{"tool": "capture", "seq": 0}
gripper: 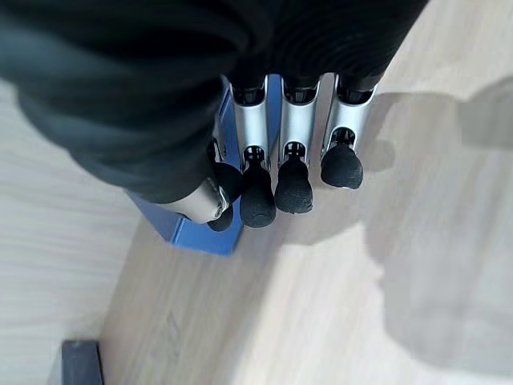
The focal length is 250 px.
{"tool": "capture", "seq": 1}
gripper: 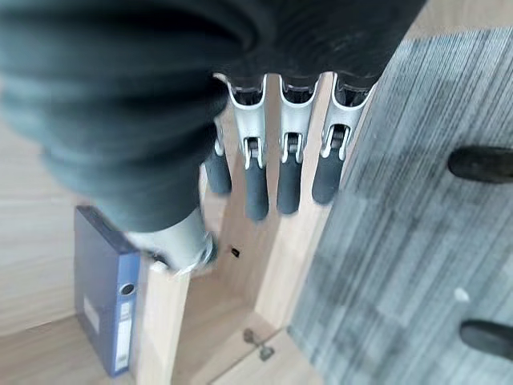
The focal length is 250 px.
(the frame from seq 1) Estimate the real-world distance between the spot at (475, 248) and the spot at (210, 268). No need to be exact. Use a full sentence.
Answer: The real-world distance between the spot at (475, 248) and the spot at (210, 268) is approximately 69 cm.
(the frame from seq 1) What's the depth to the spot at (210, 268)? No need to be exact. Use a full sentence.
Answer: The distance from the camera to the spot at (210, 268) comes out to 86 cm.
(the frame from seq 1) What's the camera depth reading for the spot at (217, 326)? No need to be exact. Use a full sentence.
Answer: Along the camera's viewing axis, the spot at (217, 326) is 69 cm out.
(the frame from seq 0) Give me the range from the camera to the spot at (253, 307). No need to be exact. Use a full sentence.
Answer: From the lens, the spot at (253, 307) is about 19 cm away.
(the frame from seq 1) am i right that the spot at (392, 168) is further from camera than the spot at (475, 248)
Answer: Yes.
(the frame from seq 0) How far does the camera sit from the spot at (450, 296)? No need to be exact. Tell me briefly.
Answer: The spot at (450, 296) sits 12 cm from the camera.
